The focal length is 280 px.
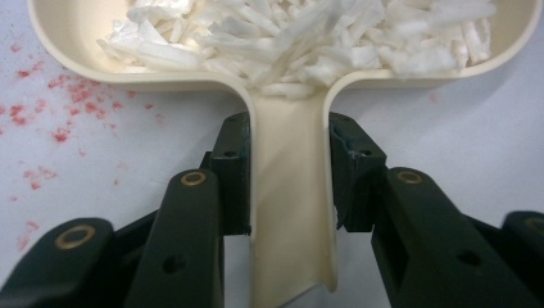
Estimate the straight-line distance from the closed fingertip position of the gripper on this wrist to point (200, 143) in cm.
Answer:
3.3

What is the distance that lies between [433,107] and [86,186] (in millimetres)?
141

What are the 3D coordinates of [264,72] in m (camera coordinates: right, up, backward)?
(-0.003, 0.029, -0.100)

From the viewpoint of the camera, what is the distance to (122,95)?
11.2 centimetres

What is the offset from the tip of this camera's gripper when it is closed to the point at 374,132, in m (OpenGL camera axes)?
(0.036, 0.004, -0.002)

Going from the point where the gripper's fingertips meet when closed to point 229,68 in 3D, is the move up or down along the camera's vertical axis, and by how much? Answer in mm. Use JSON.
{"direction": "up", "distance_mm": 26}

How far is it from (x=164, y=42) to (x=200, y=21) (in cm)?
1.6

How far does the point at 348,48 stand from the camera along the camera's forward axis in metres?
0.101

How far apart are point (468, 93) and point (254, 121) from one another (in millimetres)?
88

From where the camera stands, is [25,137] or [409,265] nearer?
[409,265]

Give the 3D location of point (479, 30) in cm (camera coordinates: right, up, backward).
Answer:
(7.7, 4.6, -10.3)

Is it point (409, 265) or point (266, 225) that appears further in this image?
point (266, 225)

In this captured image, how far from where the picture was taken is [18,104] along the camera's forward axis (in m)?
0.112

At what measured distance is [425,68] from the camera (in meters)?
0.092

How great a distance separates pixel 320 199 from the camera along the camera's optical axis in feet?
0.327

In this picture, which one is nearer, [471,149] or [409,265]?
[409,265]

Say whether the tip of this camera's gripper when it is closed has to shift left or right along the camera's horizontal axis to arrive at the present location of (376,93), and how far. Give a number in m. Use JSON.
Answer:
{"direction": "right", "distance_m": 0.036}

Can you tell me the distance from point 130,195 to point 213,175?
57 millimetres

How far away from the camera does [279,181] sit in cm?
10.2

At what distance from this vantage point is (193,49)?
3.95 inches

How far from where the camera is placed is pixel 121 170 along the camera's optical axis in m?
0.110

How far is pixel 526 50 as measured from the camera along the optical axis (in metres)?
0.111

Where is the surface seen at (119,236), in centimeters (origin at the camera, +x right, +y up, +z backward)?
(-3.4, -1.8, -6.1)

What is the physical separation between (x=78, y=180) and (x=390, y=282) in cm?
11.6

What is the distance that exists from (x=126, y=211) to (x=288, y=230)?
64 mm
